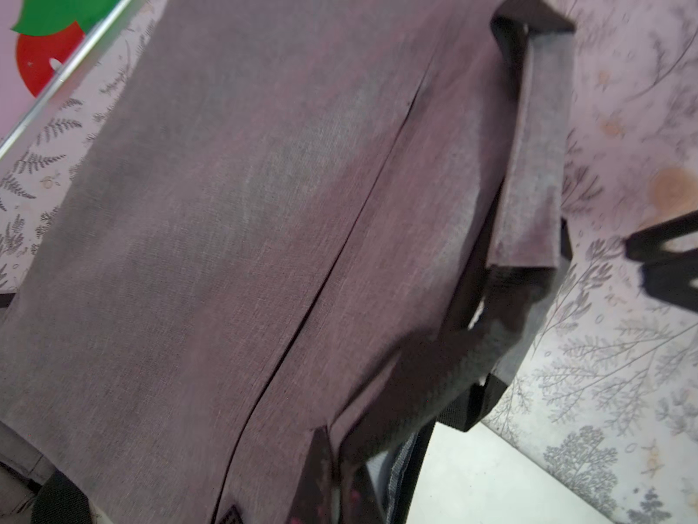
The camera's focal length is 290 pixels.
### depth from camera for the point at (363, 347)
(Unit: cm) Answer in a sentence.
From the lens, the point at (363, 347) is about 11.0cm away.

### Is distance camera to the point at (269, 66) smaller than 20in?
Yep

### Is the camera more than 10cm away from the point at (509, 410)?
Yep

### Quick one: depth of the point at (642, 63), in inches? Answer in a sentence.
Along the camera's viewing axis, the point at (642, 63) is 9.6in out.

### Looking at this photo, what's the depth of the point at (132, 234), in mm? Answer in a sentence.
The range from the camera to the point at (132, 234) is 188mm.

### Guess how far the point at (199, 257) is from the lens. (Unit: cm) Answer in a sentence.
The estimated depth of the point at (199, 257) from the camera is 17.2cm.

